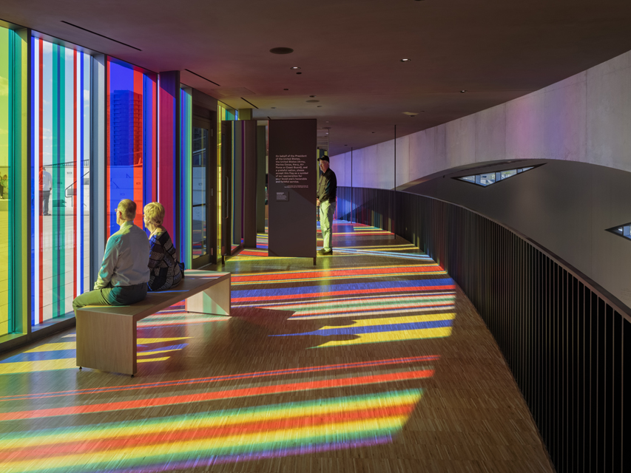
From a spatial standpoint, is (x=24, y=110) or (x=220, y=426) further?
(x=24, y=110)

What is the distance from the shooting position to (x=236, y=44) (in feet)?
18.3

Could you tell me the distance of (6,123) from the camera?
4.74 m

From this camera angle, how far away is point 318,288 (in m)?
7.17

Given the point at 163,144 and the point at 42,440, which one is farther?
the point at 163,144

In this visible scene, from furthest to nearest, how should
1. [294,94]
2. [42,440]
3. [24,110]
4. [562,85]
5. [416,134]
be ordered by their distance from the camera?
[416,134] > [294,94] > [562,85] > [24,110] > [42,440]

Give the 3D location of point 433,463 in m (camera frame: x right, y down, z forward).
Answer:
(0.62, 1.19, 2.79)

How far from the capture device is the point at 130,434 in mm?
3115

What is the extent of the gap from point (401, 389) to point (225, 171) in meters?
6.79

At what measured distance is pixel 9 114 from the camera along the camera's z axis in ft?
15.7

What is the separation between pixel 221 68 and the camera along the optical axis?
22.5 ft

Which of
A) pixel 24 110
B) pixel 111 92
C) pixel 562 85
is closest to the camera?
pixel 24 110

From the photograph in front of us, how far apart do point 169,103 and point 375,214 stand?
10.1 metres

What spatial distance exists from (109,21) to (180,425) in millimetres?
3509

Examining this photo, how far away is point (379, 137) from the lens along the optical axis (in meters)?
17.5

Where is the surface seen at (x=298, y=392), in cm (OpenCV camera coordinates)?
(-12, 109, 373)

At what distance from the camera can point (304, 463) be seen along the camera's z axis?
2.80 m

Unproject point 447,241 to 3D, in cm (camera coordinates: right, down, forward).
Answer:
(209, 8, 844)

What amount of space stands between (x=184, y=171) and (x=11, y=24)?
12.1 feet

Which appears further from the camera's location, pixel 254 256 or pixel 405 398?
pixel 254 256

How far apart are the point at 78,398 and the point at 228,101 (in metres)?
7.30

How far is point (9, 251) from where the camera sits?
4.84 meters

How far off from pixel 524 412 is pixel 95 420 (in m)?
2.70
